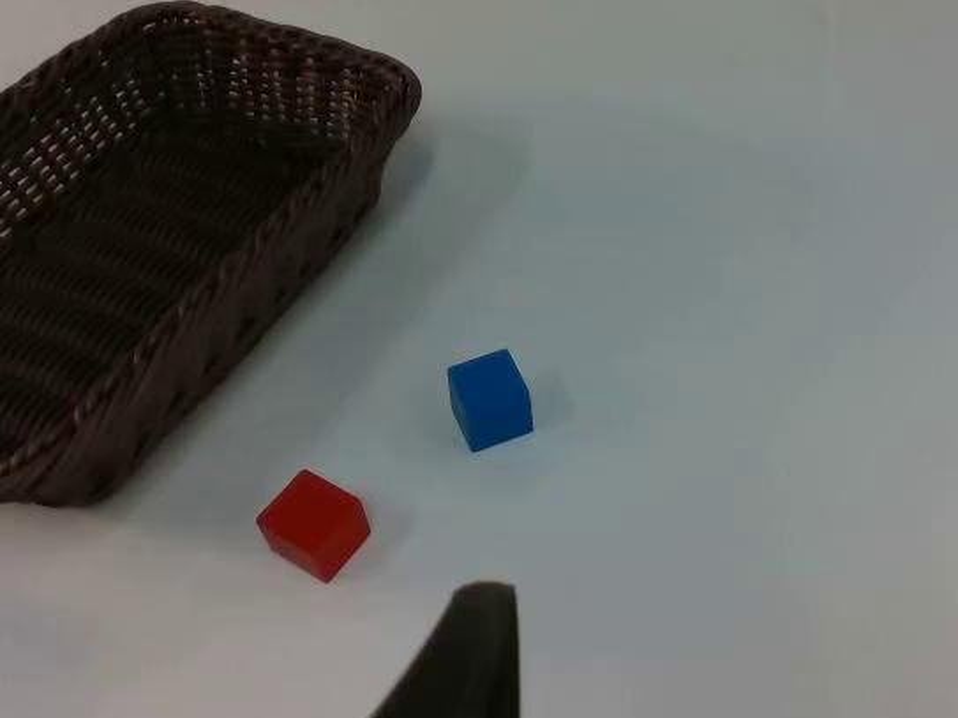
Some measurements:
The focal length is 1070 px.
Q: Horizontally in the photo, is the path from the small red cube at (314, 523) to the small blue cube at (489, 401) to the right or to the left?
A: right
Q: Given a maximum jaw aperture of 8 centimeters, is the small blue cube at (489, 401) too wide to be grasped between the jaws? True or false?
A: false
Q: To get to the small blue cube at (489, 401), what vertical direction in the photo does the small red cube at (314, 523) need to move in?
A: up
